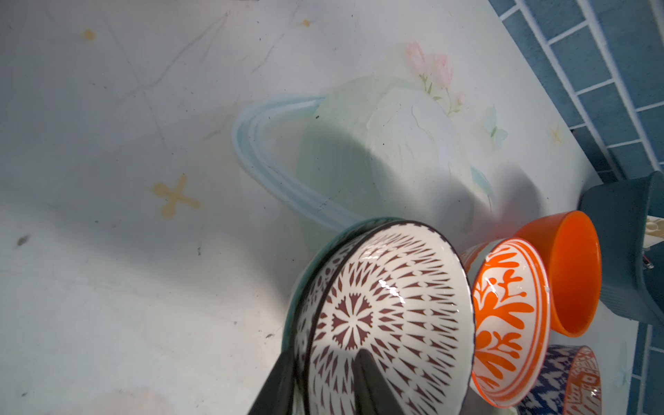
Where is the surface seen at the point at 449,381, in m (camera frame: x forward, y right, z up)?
(0.134, 0.072, -0.086)

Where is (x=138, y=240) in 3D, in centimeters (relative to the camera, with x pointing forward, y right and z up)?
(12.4, -10.0, -0.9)

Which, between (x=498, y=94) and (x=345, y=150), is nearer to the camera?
(x=345, y=150)

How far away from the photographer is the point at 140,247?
0.125 meters

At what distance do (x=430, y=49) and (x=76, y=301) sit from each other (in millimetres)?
311

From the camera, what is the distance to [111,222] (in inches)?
4.70

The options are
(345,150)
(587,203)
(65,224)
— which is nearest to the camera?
(65,224)

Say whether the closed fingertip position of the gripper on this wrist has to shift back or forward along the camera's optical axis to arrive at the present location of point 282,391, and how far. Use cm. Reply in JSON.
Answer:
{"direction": "back", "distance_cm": 2.6}

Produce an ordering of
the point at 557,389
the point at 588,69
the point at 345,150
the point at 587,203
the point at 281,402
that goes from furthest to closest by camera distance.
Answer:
the point at 587,203
the point at 588,69
the point at 557,389
the point at 345,150
the point at 281,402

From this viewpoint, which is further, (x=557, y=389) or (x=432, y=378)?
(x=557, y=389)

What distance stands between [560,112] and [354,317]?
1.473ft

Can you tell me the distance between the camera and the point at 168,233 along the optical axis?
130 mm

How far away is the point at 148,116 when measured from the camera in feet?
0.413

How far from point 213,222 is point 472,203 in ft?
0.812

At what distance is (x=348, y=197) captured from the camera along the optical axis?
0.588 ft

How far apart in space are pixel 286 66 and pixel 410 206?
0.468 ft

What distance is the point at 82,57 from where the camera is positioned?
0.376 feet

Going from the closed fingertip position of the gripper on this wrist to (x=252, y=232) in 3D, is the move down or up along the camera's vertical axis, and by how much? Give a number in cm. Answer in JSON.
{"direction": "up", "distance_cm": 4.4}

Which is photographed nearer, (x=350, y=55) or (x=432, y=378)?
(x=432, y=378)

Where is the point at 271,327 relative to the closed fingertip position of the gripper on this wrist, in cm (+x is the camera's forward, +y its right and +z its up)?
(5.9, -3.5, -1.5)

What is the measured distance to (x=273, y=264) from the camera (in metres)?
0.155

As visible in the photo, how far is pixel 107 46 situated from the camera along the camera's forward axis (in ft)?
0.389

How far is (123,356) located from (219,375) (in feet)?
0.165

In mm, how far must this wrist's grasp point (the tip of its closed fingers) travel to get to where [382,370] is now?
75

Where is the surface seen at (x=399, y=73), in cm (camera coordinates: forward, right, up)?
(20.3, 6.6, 12.2)

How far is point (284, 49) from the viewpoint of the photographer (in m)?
0.158

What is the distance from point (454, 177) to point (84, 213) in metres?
0.280
